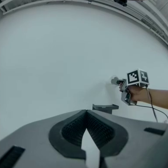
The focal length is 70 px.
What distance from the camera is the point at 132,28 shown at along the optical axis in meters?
0.689

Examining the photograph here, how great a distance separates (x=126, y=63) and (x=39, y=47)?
847 mm

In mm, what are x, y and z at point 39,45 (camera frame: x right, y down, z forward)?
(-413, -343, 468)

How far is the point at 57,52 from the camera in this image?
48.4 cm

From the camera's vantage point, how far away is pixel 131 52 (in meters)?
0.599

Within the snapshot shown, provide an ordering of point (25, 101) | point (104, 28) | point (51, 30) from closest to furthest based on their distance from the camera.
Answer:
1. point (25, 101)
2. point (51, 30)
3. point (104, 28)

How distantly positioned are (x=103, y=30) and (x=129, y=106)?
0.838m

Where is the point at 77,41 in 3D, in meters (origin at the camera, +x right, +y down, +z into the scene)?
(-0.057, -0.387, 0.521)

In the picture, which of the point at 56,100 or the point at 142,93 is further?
the point at 56,100

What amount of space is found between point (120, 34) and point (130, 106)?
82.9 cm

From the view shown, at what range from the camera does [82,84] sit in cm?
48.4

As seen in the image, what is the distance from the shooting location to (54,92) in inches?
17.70

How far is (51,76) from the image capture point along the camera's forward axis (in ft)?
1.506

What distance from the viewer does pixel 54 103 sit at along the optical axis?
0.442 m

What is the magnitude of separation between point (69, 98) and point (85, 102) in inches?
4.64

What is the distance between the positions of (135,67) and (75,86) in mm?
660

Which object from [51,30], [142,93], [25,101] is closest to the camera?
[142,93]

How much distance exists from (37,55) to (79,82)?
1.386ft

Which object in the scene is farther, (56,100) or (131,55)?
(131,55)

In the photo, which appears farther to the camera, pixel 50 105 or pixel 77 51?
pixel 77 51

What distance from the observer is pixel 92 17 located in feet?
1.948

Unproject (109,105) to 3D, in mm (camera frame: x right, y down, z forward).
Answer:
(195, 166, 479)
